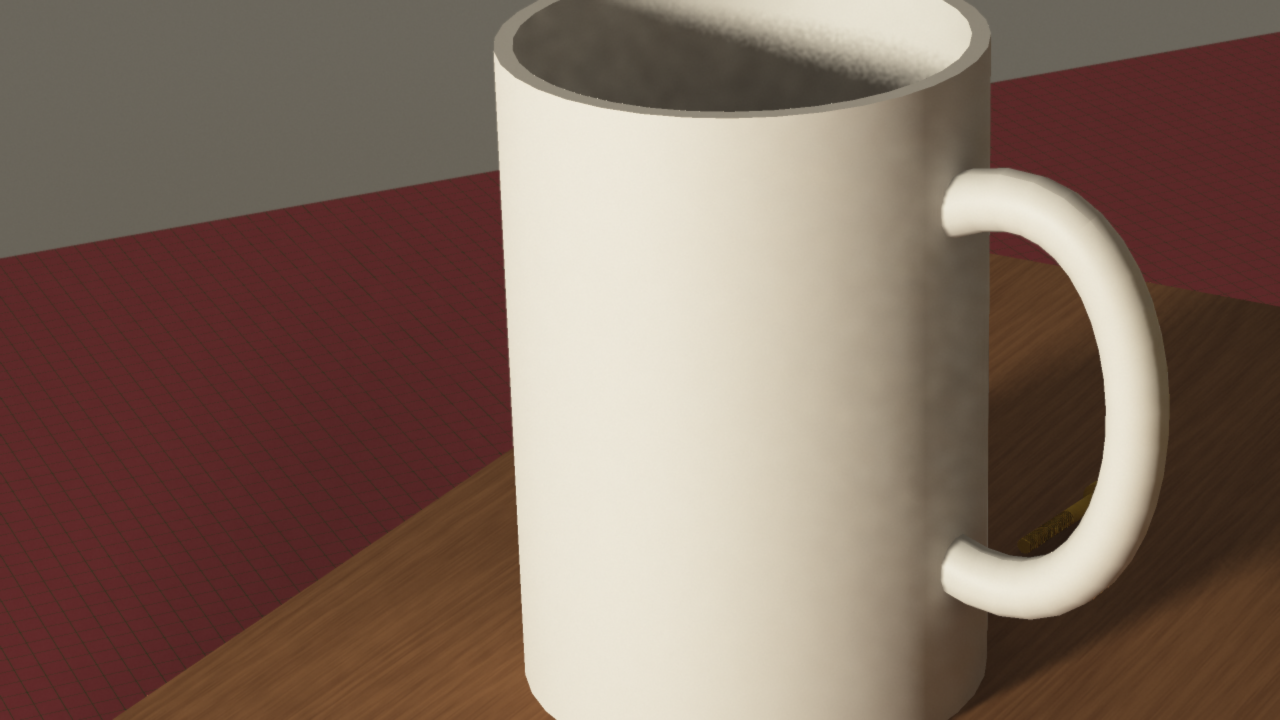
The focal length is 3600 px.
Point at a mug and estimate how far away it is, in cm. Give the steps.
Position in the image: (781, 358)
Edge pixels: (509, 360), (1165, 360)
Apparent size = 1165 - 509 = 656 px
Actual size ≈ 10.7 cm
Depth = focal length × actual size / apparent size = 3600 × 10.7 / 656 = 58.7 cm
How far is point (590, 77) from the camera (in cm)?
60.6
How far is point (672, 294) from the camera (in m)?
0.552
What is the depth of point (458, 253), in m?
5.264
